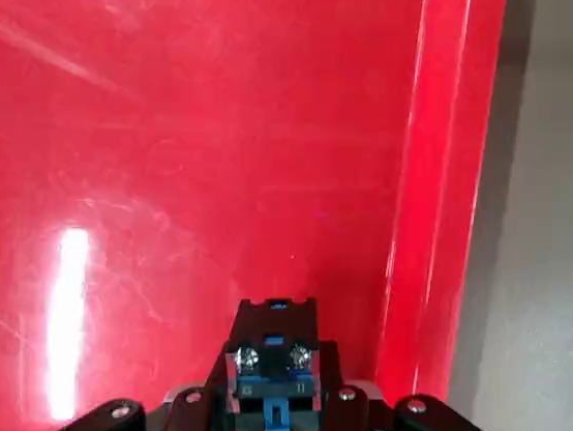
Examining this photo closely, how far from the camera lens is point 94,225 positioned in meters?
0.194

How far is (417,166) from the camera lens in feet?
0.552

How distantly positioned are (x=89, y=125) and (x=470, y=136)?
0.168 m

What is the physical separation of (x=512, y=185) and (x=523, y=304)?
0.054 metres

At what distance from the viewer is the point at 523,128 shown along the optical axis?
17.4 cm

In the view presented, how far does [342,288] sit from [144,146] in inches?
4.46

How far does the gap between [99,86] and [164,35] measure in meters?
0.039

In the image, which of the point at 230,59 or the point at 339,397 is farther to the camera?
the point at 230,59

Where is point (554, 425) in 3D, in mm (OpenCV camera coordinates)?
(124, 97, 176)

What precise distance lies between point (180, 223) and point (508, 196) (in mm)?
151

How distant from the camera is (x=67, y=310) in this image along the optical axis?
19.7cm

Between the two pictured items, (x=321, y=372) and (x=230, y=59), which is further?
(x=230, y=59)

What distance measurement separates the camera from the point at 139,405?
0.354ft

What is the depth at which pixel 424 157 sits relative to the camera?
0.537ft

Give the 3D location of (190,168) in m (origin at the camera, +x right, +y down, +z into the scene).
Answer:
(-0.044, -0.022, 0.188)

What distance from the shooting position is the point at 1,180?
19.9 cm

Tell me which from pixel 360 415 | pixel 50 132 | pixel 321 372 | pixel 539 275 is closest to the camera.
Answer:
pixel 360 415

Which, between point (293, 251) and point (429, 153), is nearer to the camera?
point (429, 153)

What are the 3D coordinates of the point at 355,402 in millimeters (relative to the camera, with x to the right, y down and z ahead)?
(18, 49, 104)

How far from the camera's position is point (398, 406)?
0.343 ft

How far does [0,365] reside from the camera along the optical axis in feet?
0.662

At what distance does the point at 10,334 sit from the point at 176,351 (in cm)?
8.3

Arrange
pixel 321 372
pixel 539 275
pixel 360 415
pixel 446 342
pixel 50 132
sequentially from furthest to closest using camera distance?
pixel 50 132 > pixel 539 275 > pixel 446 342 > pixel 321 372 > pixel 360 415
